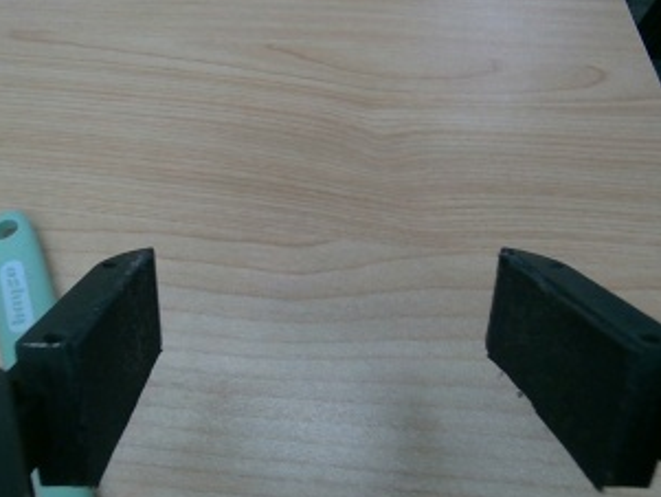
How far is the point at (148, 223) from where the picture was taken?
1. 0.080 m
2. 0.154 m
2
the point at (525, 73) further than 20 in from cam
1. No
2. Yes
1
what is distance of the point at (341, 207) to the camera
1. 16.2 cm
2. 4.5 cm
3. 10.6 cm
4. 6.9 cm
1
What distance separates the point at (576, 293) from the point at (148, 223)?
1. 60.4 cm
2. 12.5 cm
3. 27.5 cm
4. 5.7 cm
2
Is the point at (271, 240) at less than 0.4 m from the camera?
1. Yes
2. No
1
